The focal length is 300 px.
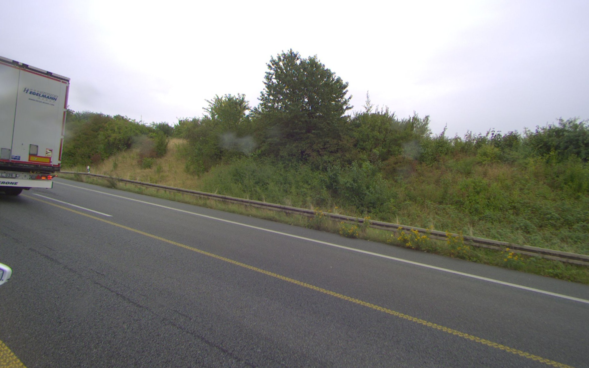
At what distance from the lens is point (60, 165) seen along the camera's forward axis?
385 inches

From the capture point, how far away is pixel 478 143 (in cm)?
2016

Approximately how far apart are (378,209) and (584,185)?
31.7ft

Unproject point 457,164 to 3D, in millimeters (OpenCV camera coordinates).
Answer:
(10036, -1642, 18766)

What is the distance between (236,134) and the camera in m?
27.5

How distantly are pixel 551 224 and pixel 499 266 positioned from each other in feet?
18.7

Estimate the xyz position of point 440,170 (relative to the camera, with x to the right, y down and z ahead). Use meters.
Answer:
(8.87, -1.27, 18.58)

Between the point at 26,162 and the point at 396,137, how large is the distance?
734 inches

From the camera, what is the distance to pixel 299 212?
14429 mm

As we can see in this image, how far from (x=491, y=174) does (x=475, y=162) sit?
1.63m

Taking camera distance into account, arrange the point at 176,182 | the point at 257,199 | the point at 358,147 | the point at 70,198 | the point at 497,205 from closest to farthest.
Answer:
1. the point at 70,198
2. the point at 497,205
3. the point at 257,199
4. the point at 358,147
5. the point at 176,182

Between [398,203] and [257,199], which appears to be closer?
[398,203]

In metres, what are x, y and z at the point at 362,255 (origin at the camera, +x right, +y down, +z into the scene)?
(1.87, 1.71, 8.49)

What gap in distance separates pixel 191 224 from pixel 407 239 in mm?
7628

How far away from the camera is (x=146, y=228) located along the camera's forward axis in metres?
8.11

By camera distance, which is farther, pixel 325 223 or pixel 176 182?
pixel 176 182

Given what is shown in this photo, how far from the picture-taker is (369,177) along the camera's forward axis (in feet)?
65.2

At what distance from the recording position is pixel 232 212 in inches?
623

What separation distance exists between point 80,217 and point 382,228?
10293mm

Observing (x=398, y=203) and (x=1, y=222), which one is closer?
(x=1, y=222)

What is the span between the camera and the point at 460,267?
863 centimetres

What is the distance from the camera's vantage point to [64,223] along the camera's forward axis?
743 cm

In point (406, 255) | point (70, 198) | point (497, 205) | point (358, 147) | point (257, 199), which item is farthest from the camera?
point (358, 147)
